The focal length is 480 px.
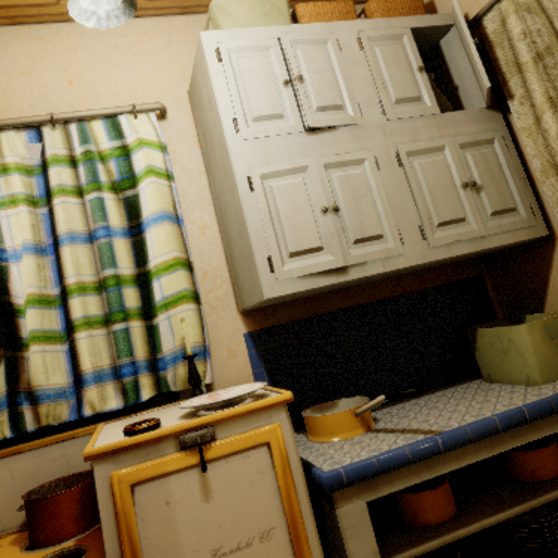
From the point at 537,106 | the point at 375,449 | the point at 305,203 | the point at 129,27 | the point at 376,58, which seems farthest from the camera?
the point at 129,27

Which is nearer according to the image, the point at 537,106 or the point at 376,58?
the point at 537,106

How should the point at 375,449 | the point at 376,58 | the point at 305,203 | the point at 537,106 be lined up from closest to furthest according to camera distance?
1. the point at 375,449
2. the point at 305,203
3. the point at 537,106
4. the point at 376,58

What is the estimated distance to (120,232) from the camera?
80.1 inches

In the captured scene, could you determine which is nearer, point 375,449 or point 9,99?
point 375,449

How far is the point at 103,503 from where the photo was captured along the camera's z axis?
136 centimetres

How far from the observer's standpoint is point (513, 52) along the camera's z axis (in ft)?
6.36

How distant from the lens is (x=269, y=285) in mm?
1740

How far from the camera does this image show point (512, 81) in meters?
1.99

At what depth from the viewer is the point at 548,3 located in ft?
5.64

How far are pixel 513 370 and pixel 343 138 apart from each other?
1.16 meters

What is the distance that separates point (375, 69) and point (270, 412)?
1.47 metres

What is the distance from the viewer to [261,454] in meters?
1.49

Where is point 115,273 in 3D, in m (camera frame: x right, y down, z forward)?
(-0.69, -0.03, 1.97)

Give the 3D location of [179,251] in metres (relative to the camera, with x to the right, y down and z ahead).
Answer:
(-0.44, -0.13, 2.05)

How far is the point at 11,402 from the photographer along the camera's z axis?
1794mm

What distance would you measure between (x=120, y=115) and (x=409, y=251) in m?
1.39

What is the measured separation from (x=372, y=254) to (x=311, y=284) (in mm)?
273

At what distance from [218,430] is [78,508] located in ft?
1.88

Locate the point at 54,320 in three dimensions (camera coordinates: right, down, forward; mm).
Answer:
(-921, 159, 1922)

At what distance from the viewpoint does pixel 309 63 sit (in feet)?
6.22

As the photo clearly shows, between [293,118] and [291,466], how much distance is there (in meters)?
1.24

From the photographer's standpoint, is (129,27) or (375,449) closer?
(375,449)
